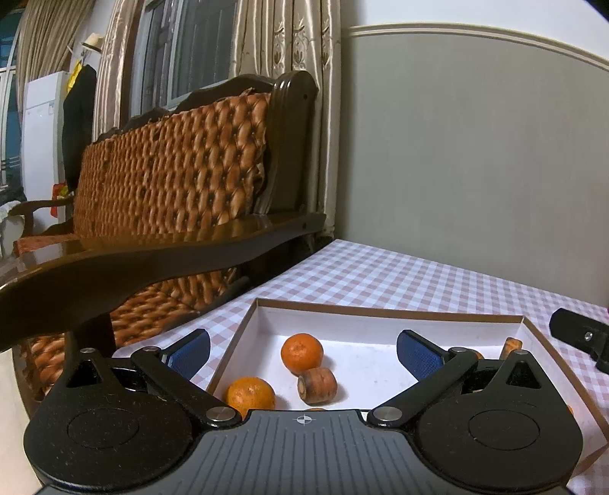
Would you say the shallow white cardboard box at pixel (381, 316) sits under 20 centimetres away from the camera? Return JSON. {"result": false}
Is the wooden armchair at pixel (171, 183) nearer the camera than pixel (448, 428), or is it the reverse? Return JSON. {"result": "pixel (448, 428)"}
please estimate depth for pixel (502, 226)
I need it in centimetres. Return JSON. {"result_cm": 48.7}
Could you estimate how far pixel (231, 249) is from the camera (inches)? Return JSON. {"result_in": 16.2}
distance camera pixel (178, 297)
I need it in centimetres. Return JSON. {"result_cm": 67.3}
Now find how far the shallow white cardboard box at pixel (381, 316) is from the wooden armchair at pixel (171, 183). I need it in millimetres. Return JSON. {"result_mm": 652}
